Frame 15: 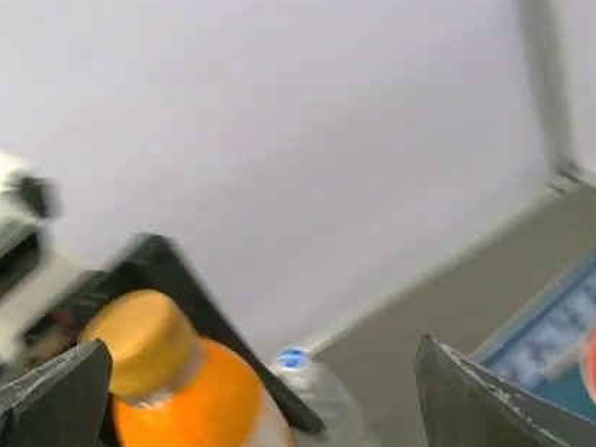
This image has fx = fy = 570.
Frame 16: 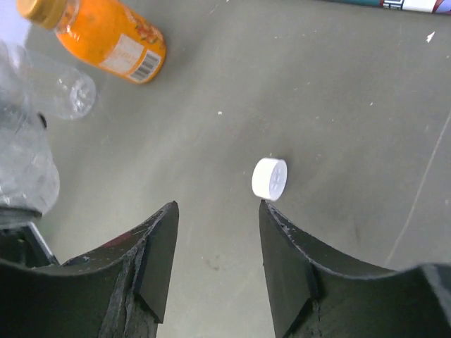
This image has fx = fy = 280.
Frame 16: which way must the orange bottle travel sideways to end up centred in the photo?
right

